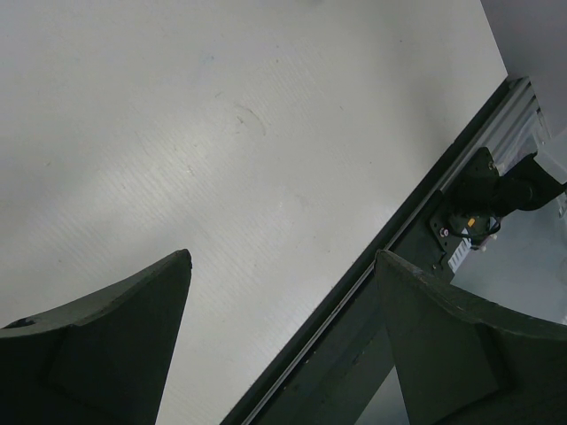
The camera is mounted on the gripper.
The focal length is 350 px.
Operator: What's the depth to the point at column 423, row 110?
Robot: 521 mm
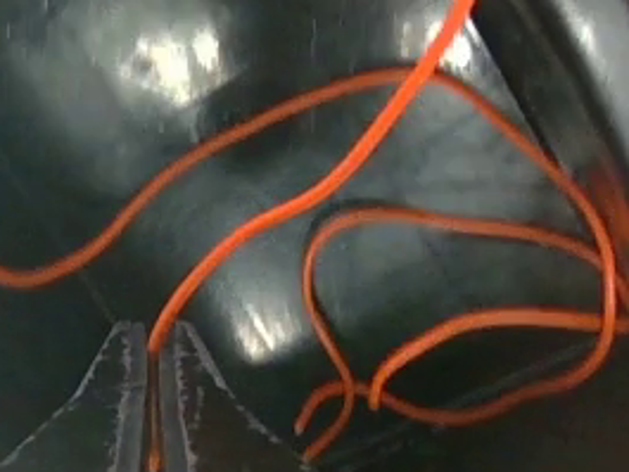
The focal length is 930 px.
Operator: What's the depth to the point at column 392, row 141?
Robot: 191 mm
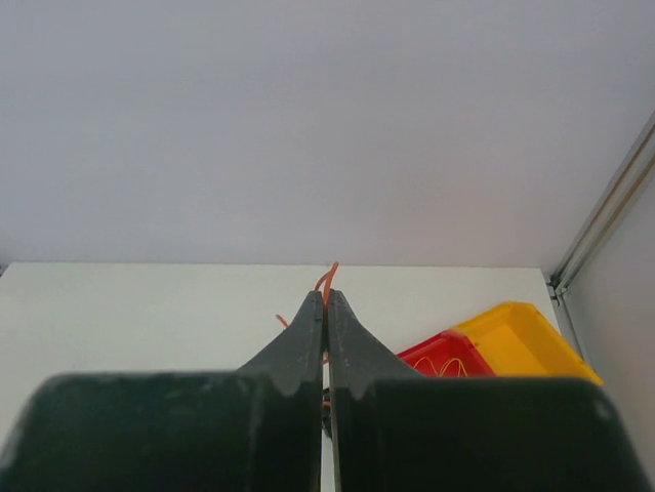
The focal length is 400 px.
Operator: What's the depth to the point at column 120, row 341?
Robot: 714 mm
